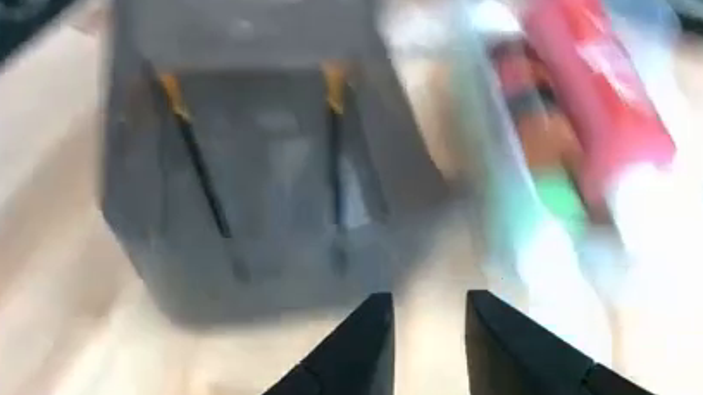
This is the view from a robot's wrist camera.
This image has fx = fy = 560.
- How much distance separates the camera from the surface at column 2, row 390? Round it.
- About 9 inches.
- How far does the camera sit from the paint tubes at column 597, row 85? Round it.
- About 11 inches.
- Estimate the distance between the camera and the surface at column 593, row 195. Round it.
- About 10 inches.
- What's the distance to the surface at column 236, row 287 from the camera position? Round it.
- About 9 inches.
